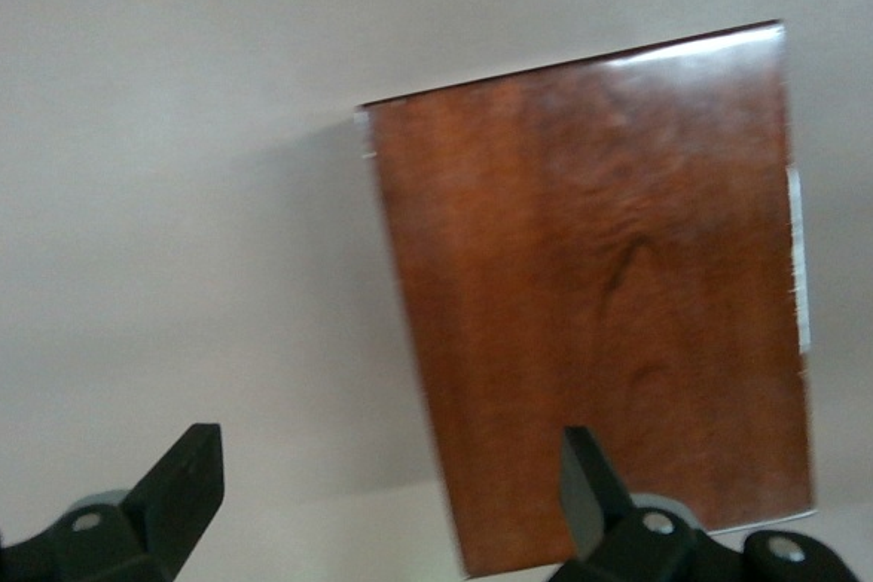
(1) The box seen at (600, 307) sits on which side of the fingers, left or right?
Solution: Going by the photo, right.
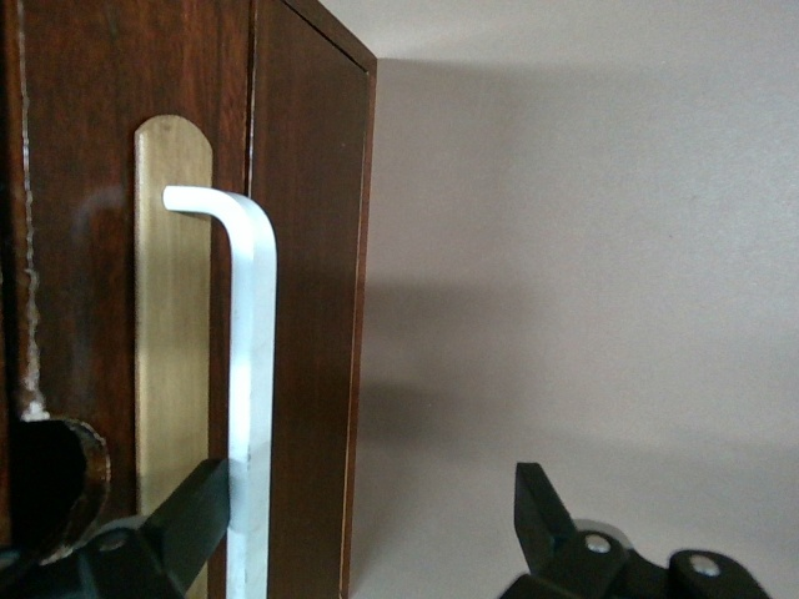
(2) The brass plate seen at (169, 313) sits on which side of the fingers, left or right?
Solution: Going by the photo, left.
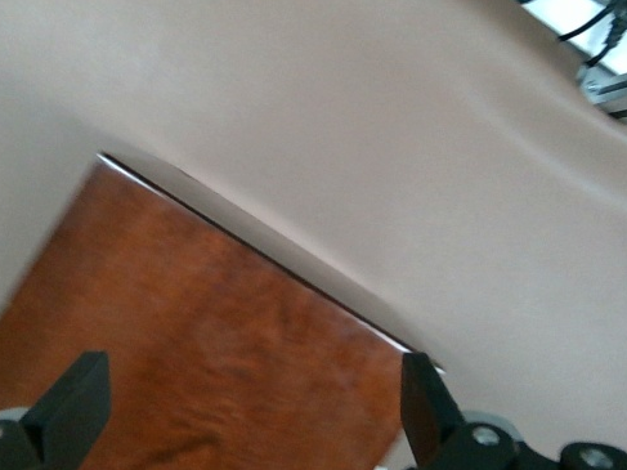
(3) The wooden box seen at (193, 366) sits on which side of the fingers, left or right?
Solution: Going by the photo, left.
